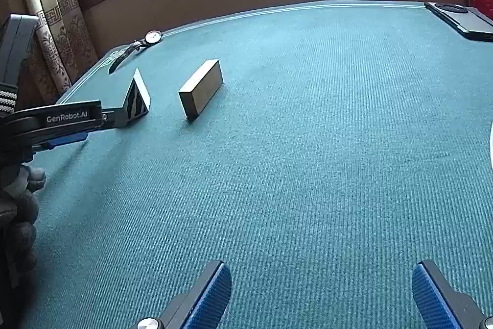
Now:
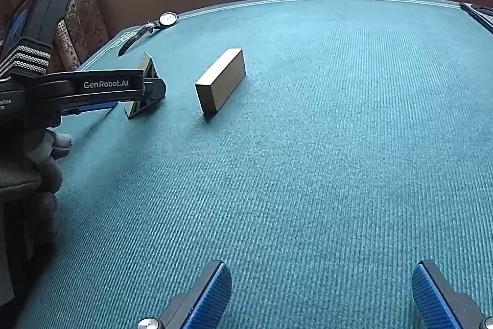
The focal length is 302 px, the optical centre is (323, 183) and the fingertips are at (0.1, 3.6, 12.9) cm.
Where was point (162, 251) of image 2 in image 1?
[155, 255]
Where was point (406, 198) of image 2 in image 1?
[356, 171]
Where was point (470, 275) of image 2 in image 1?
[415, 231]
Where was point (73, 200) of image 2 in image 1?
[59, 218]
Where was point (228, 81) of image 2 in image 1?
[207, 88]
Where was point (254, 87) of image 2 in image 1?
[230, 92]
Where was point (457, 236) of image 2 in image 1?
[402, 199]
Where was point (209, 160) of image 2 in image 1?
[192, 154]
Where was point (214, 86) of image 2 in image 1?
[195, 92]
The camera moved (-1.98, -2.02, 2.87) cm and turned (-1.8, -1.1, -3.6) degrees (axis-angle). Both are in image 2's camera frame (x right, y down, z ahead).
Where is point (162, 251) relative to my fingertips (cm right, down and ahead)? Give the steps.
Match in image 1: (155, 255)
Lens distortion: too large to triangulate
Estimated depth ≈ 14.5 cm
Right of the camera ≈ -8.8 cm
Down from the camera ≈ 3.7 cm
From the fingertips = (right, down, depth) - fingertips = (-8.8, 3.7, 14.5) - (0.1, 3.6, 12.9) = (-8.9, 0.1, 1.6) cm
Would closing now pinch that exact spot? no
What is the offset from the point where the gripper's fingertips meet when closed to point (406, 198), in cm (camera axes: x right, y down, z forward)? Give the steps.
Match in image 1: (356, 171)
Lens distortion: small
Without the rotation = (356, 171) rotated by (1.8, 1.1, 3.6) degrees = (363, 164)
Shift in x = 363 - 406 = -43 px
Pixels from centre = 363 - 323 = 40 px
Depth = (focal length * move right - pixels from centre * move ahead) / shift = (302 * (-1.98) - 40 * 2.87) / (-43) = (-597.96 - 114.8) / (-43) = -712.76 / (-43) = 16.6 cm
Right of the camera ≈ 4.7 cm
Down from the camera ≈ 0.9 cm
From the fingertips = (right, down, depth) - fingertips = (4.7, 0.9, 16.6) - (0.1, 3.6, 12.9) = (4.6, -2.7, 3.7) cm
Would closing now pinch that exact spot? no
